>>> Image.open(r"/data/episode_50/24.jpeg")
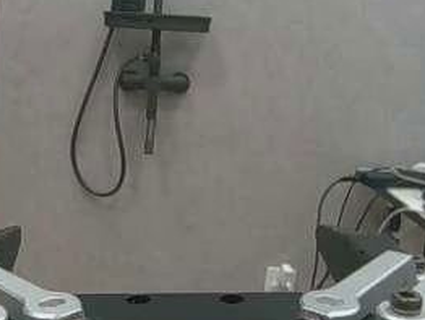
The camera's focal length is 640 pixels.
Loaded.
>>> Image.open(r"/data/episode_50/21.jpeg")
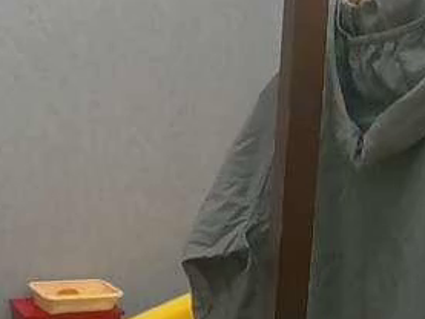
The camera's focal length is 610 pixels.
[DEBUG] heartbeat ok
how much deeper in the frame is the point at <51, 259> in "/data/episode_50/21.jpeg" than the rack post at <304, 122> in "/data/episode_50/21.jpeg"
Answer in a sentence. The point at <51, 259> in "/data/episode_50/21.jpeg" sits 1.48 meters further back.
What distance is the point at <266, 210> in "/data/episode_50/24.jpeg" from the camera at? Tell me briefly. Depth: 1.83 meters.
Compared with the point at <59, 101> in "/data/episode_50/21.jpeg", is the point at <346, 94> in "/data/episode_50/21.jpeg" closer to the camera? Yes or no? yes
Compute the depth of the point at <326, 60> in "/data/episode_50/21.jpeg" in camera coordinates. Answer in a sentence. The camera is 0.64 meters from the point at <326, 60> in "/data/episode_50/21.jpeg".
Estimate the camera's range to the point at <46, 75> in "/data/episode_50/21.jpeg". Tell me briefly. Somewhere near 2.06 meters.
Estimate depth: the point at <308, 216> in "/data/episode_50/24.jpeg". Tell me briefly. Somewhere near 1.84 meters.
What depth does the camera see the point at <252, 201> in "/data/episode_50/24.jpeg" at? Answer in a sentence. It's roughly 1.82 meters from the lens.
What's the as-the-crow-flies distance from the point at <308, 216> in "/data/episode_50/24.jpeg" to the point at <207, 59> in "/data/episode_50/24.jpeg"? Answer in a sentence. I get 0.52 meters.
